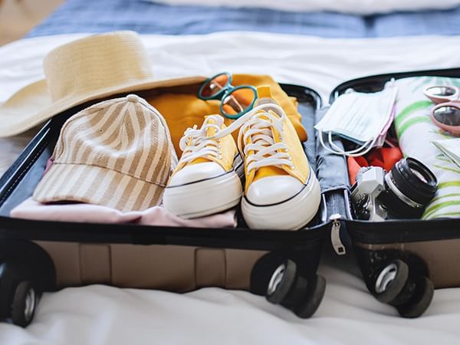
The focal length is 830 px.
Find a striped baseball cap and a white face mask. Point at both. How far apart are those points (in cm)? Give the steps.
Striped baseball cap: at (111, 157), depth: about 111.3 cm
White face mask: at (359, 119), depth: about 127.7 cm
Offset across the image: about 36.2 cm
Depth offset = 127.7 - 111.3 = 16.4 cm
Straight-line distance = sqrt(offset across the image^2 + depth offset^2) = sqrt(36.2^2 + 16.4^2) = 39.7 cm
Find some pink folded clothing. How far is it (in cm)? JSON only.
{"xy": [116, 215], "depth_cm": 102.7}
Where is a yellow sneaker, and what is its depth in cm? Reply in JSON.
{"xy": [276, 170], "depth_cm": 106.9}
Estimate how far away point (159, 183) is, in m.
1.120
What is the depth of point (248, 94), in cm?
132.9
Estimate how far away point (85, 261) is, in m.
1.045
